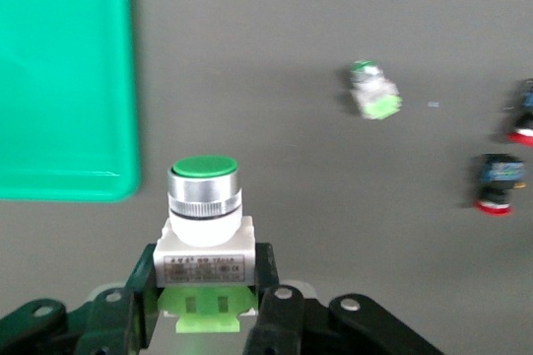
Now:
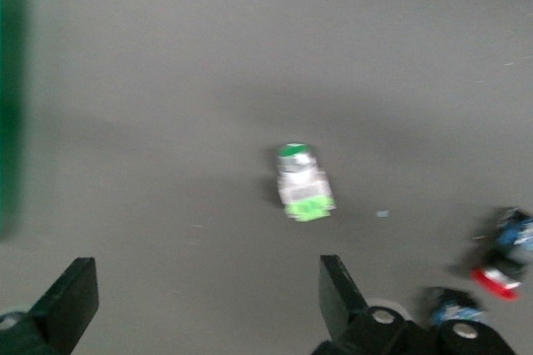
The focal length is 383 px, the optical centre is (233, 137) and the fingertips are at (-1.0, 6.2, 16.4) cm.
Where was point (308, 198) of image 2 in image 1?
[381, 99]
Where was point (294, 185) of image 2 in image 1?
[367, 92]
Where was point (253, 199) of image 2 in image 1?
[334, 112]
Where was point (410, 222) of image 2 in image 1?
[456, 106]
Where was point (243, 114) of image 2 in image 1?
[319, 46]
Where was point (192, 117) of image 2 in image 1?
[278, 57]
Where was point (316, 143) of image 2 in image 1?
[379, 58]
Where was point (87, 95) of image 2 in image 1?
[193, 56]
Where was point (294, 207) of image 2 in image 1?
[369, 108]
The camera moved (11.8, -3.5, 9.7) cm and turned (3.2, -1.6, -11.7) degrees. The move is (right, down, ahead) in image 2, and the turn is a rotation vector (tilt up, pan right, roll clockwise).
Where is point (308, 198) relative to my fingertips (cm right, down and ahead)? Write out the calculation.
Same point in image 1: (381, 99)
Lens distortion: small
With the camera's turn undone = (381, 99) rotated by (-3.2, 1.6, 11.7) degrees = (396, 152)
Shift in x = 396 - 308 = 88 px
Pixels from centre = 396 - 233 = 163 px
Depth = (focal length · move right - pixels from centre · move ahead) / shift = (383 · 11.8 - 163 · 9.7) / 88 = (4519.4 - 1581.1) / 88 = 2938.3 / 88 = 33.4 cm
Right of the camera = (x - centre x) · depth / focal length = (308 - 233) · 33.4 / 383 = 6.5 cm
Down from the camera = (y - centre y) · depth / focal length = (198 - 137) · 33.4 / 383 = 5.3 cm
From the fingertips = (right, down, depth) - fingertips = (6.5, 5.3, 33.4) - (-1.0, 6.2, 16.4) = (7.5, -0.9, 17.0) cm
Would closing now pinch that exact spot? no
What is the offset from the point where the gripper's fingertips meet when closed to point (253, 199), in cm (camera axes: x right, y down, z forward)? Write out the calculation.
Same point in image 1: (334, 112)
Lens distortion: small
With the camera's turn undone = (334, 112) rotated by (-3.2, 1.6, 11.7) degrees = (346, 155)
Shift in x = 346 - 253 = 93 px
Pixels from centre = 346 - 233 = 113 px
Depth = (focal length · move right - pixels from centre · move ahead) / shift = (383 · 11.8 - 113 · 9.7) / 93 = (4519.4 - 1096.1) / 93 = 3423.3 / 93 = 36.8 cm
Right of the camera = (x - centre x) · depth / focal length = (253 - 233) · 36.8 / 383 = 1.9 cm
Down from the camera = (y - centre y) · depth / focal length = (199 - 137) · 36.8 / 383 = 6.0 cm
From the fingertips = (right, down, depth) - fingertips = (1.9, 6.0, 36.8) - (-1.0, 6.2, 16.4) = (2.9, -0.2, 20.4) cm
Would closing now pinch that exact spot? no
